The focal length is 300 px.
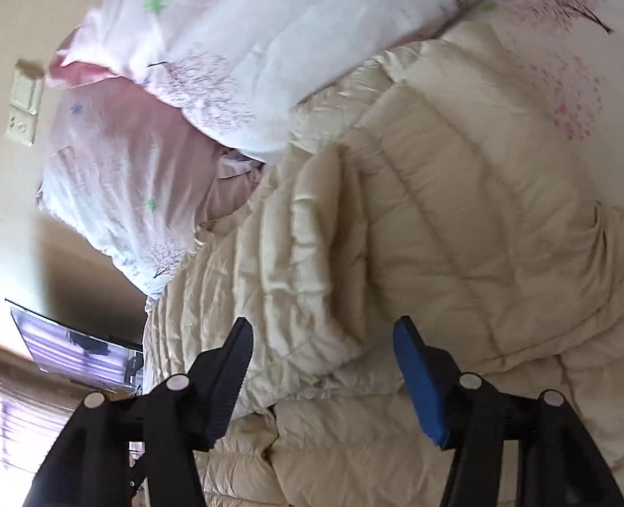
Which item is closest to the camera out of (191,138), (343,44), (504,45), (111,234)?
(504,45)

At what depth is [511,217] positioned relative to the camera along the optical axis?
0.101 m

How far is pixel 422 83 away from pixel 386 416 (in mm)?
181

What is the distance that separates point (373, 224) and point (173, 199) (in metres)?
0.313

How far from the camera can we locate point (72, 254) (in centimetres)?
63.3

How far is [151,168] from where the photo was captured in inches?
13.74

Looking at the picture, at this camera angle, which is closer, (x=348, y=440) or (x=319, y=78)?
(x=348, y=440)

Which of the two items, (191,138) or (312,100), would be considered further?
(191,138)

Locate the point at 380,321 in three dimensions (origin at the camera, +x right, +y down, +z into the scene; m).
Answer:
(0.031, 0.031, 0.132)

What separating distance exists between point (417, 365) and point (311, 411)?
0.095 meters

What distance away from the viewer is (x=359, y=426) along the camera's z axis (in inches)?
5.14

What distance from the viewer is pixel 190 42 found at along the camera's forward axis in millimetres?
212

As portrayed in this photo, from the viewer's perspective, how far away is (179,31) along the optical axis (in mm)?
195

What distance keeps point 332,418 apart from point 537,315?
11.3 centimetres

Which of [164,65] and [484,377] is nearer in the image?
[484,377]

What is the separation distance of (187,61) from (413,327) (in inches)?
11.70

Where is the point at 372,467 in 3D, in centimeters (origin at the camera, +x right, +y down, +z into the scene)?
(2.8, 10.2, 11.5)

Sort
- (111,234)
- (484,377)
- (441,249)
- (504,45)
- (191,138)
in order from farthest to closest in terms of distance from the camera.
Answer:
1. (111,234)
2. (191,138)
3. (504,45)
4. (441,249)
5. (484,377)

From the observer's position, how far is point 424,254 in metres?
0.128

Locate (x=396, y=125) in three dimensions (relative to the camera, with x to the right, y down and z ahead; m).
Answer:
(0.049, -0.075, 0.160)

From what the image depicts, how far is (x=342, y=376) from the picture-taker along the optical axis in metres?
0.138

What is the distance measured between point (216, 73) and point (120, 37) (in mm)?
110

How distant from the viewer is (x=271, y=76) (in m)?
0.241
